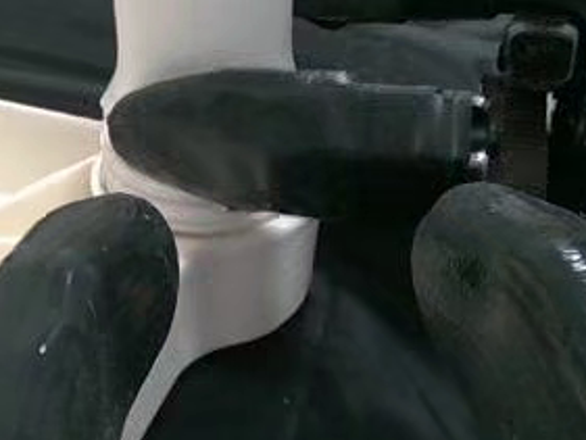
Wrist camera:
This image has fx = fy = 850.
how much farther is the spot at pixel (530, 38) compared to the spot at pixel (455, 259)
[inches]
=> 2.6 inches.
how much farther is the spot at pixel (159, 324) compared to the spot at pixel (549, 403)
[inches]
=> 1.2 inches.
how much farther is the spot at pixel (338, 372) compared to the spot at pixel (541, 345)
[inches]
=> 4.5 inches.
